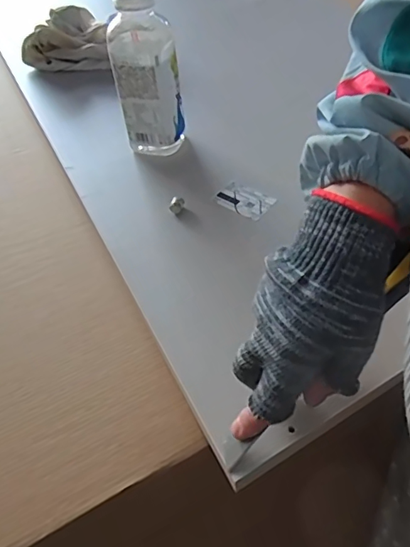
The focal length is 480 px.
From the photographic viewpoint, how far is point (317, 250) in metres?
0.286

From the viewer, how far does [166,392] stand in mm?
387

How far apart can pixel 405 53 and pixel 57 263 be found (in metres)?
0.359

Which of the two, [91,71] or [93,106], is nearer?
[93,106]

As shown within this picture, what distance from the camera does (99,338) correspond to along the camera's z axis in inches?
16.66

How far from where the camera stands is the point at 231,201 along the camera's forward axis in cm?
49.4

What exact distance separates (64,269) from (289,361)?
27.1 cm

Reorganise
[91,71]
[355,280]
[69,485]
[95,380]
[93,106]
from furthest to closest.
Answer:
[91,71], [93,106], [95,380], [69,485], [355,280]

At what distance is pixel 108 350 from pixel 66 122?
1.139 ft

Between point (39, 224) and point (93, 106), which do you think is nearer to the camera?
point (39, 224)

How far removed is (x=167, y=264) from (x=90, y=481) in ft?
0.641

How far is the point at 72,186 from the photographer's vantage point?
1.778 ft

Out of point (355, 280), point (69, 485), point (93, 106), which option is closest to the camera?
point (355, 280)

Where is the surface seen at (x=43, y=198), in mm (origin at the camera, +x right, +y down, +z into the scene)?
(-179, -87, 553)

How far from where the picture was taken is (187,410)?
375mm

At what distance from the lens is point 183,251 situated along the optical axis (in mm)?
476

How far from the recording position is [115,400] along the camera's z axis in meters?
0.386

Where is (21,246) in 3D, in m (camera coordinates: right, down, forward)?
(-0.182, -0.030, 0.504)

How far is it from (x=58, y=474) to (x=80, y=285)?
16.5 cm

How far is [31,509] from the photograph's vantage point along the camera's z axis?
1.124 ft

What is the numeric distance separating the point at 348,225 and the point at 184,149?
0.332 meters

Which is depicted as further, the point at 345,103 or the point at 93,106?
the point at 93,106

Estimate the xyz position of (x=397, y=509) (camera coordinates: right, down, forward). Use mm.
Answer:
(189, 226, 487)
